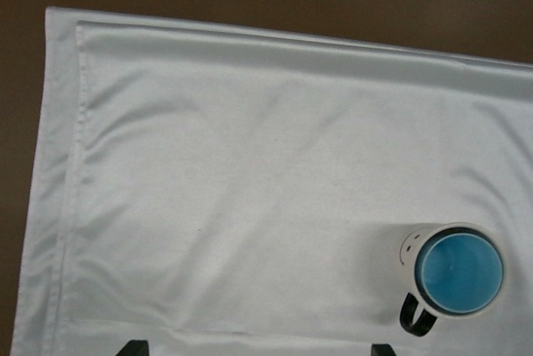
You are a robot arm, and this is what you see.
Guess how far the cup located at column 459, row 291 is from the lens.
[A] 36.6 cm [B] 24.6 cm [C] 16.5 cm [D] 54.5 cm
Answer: [A]
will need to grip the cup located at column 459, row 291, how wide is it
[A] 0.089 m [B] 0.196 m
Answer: [A]
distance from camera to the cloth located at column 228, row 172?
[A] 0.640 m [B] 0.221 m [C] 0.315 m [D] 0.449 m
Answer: [D]
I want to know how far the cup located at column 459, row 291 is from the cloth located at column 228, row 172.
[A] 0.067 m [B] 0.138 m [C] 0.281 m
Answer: [C]
